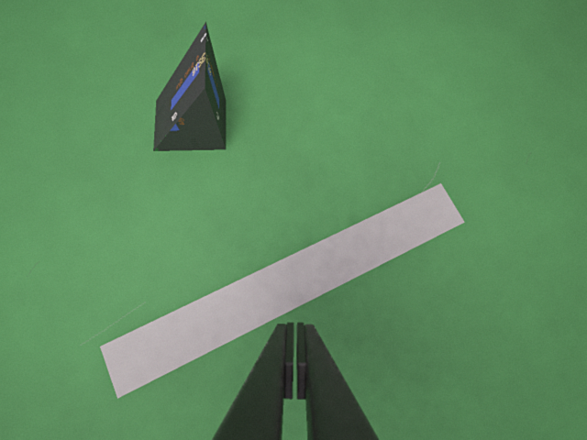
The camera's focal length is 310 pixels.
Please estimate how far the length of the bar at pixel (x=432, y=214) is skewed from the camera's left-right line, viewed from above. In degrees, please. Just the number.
26
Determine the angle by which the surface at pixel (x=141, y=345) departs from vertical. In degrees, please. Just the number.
90
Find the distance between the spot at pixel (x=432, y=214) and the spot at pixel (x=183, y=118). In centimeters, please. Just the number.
17.4
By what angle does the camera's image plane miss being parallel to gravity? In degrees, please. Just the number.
76
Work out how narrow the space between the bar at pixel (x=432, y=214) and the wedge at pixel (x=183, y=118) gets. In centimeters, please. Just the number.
8.8
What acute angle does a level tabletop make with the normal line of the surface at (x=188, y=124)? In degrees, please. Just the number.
0
